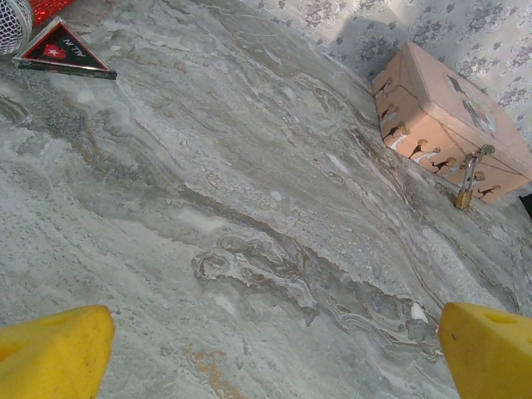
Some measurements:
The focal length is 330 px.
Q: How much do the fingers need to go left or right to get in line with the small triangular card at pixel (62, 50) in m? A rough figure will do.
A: left: 0.17 m
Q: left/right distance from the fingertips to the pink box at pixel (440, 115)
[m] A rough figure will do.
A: right: 0.22 m
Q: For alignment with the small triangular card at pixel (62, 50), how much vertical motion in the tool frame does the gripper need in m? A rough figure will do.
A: up: 0.07 m
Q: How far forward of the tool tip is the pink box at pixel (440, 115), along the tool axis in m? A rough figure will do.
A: approx. 0.36 m
